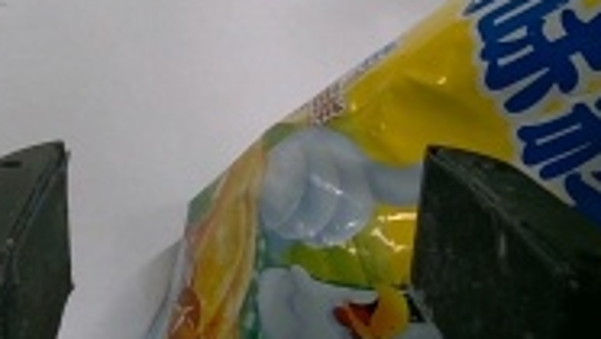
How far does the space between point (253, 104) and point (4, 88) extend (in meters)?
0.090

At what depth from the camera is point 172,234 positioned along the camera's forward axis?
0.209 m

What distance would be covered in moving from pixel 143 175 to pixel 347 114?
0.091m

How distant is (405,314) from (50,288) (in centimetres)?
6.4

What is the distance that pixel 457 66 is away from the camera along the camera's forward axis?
13.3 centimetres

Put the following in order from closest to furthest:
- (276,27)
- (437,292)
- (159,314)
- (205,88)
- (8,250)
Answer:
1. (8,250)
2. (437,292)
3. (159,314)
4. (205,88)
5. (276,27)

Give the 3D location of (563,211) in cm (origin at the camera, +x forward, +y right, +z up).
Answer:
(8.8, 3.0, -0.5)

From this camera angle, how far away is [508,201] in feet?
0.294

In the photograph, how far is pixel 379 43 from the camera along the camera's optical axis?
1.036 feet

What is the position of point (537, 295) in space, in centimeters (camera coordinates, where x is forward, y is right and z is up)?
(7.9, 2.4, -1.3)

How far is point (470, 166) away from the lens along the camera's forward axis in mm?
99

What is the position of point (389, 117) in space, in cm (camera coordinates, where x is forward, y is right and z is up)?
(13.8, 1.6, 1.0)

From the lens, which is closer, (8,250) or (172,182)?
(8,250)

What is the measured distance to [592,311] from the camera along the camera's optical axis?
0.250 ft

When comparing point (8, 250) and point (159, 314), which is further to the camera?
point (159, 314)

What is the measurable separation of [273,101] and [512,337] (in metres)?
0.186

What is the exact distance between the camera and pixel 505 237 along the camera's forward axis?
8.5cm

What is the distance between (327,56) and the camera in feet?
0.957

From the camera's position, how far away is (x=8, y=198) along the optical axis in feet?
0.272

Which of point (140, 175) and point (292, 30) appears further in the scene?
point (292, 30)

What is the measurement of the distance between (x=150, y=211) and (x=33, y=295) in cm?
12.8

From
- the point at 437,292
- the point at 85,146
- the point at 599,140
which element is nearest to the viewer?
the point at 437,292
